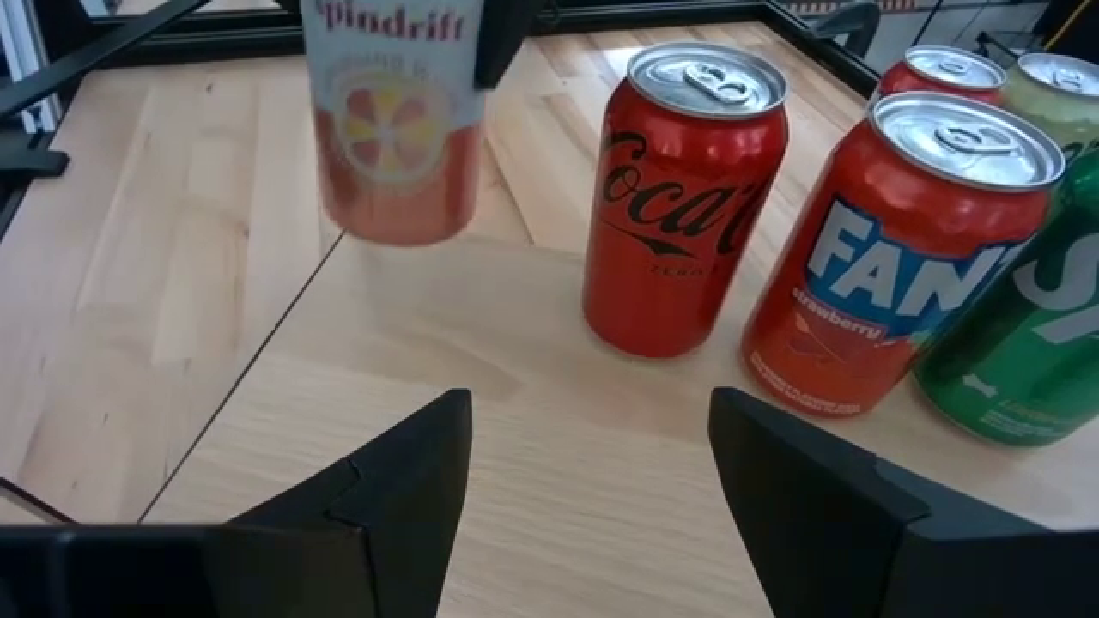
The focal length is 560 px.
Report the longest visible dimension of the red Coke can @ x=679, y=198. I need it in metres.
around 0.128 metres
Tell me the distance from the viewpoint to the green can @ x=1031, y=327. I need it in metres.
around 0.198 metres
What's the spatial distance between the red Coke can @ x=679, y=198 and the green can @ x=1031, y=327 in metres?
around 0.137 metres
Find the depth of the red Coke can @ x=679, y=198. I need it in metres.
around 0.190 metres
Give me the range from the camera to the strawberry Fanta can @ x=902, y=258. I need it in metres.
around 0.173 metres
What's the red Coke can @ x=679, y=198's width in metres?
around 0.060 metres
